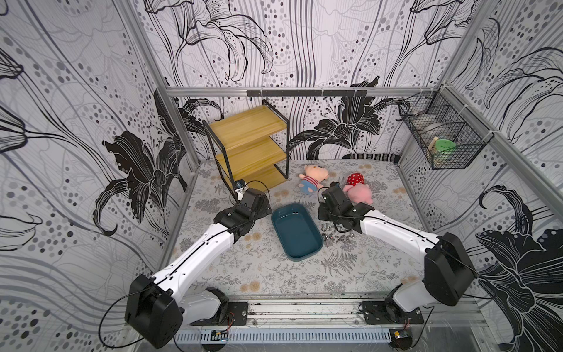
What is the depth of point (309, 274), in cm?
84.3
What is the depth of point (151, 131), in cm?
86.5
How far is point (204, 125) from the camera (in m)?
0.85
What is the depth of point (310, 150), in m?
1.23
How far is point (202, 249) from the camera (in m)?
0.48
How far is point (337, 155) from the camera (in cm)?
125.0
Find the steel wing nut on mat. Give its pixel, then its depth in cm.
(326, 228), 96.2 cm
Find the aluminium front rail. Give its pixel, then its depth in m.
(318, 313), 0.763 m
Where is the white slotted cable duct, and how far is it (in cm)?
(184, 335), 71.9 cm
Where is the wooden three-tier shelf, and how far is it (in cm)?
(252, 145), 108.4 cm
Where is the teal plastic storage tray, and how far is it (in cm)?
(300, 239), 92.8 cm
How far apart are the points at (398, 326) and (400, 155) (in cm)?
85.3
